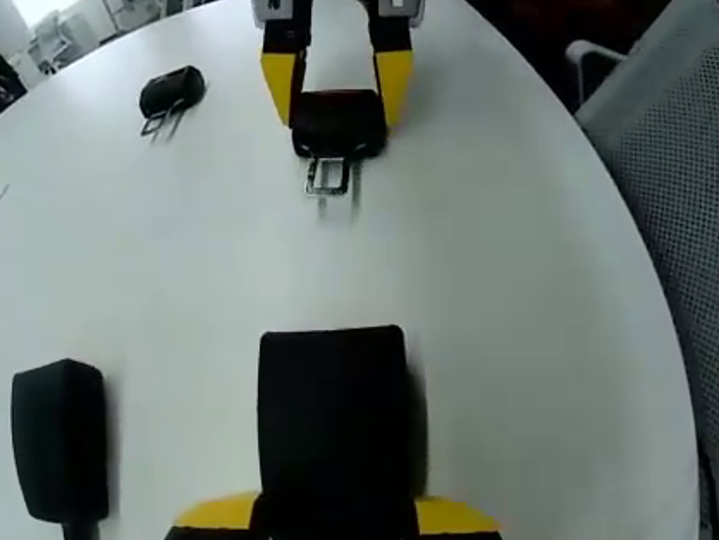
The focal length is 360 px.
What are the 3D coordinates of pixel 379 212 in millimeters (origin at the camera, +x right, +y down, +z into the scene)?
(10, -29, 182)

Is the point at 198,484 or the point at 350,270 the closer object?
the point at 198,484

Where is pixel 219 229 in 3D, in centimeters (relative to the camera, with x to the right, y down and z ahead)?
(-7.3, -2.3, 18.3)

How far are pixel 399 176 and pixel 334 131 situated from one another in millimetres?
43

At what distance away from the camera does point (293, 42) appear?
0.18 meters

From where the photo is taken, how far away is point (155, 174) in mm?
215

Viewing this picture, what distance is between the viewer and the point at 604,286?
6.12 inches

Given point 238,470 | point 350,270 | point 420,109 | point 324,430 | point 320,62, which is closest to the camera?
point 324,430

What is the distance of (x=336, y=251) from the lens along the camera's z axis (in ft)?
0.56

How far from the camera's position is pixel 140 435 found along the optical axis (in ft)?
0.42

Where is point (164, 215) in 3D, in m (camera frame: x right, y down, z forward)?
(-0.114, -0.035, 0.193)

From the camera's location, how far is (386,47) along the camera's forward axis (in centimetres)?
17.8

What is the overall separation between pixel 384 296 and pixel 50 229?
9.91 inches

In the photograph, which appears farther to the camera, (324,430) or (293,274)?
(293,274)

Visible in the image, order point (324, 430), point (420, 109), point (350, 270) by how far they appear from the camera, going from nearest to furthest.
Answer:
point (324, 430)
point (350, 270)
point (420, 109)

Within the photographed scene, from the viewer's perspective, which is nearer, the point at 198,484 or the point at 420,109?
the point at 198,484

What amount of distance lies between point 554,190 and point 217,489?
8.96 inches

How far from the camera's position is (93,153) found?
0.806ft

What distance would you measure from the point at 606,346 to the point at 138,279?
237 mm

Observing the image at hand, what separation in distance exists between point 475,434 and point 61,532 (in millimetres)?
205

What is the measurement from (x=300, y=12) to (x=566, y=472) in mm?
265

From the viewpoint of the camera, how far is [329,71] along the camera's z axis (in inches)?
10.42

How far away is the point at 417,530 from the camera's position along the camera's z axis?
7.3cm
